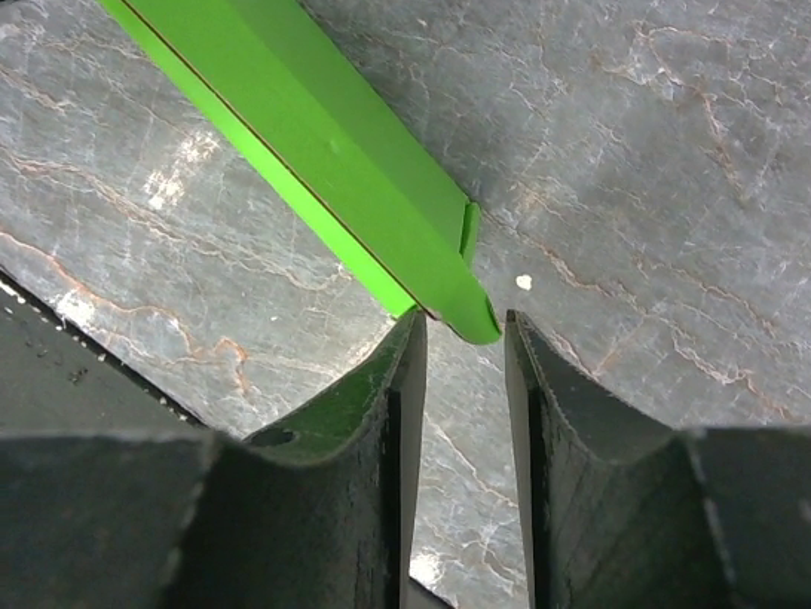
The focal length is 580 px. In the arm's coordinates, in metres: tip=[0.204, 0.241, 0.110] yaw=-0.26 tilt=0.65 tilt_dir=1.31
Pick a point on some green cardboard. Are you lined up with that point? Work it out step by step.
Green cardboard: at (199, 0)
Where the gripper would land if lowered vertically: (463, 320)
Offset right in the image: about -0.064 m
Offset up in the image: about 0.079 m
Image right, in the arm's axes = (cos(yaw), sin(yaw)) = (cos(-0.26), sin(-0.26)) = (0.966, -0.257)
Image up, in the arm's axes = (-sin(yaw), cos(yaw)) = (0.257, 0.966)
Move = offset right * image right + offset up * image up = -0.064 * (0.966, -0.257) + 0.079 * (0.257, 0.966) = (-0.042, 0.093) m
New position = tip + move = (0.204, 0.241) + (-0.042, 0.093) = (0.162, 0.334) m
Length of the move = sqrt((-0.042)^2 + 0.093^2) = 0.102 m
Lined up (within 0.02 m)? 0.102 >= 0.02, so no
